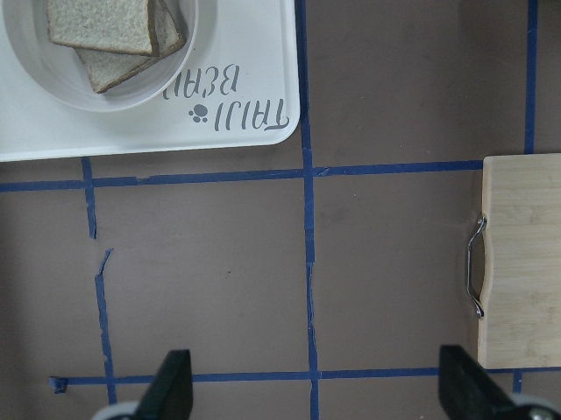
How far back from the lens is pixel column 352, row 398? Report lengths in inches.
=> 19 in
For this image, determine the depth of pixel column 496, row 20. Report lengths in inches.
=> 16 in
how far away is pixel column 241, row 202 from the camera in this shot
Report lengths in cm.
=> 45 cm
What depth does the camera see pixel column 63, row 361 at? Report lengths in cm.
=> 48 cm
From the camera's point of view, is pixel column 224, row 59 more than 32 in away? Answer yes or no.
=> no
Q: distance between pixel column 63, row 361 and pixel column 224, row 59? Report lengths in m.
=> 0.40 m
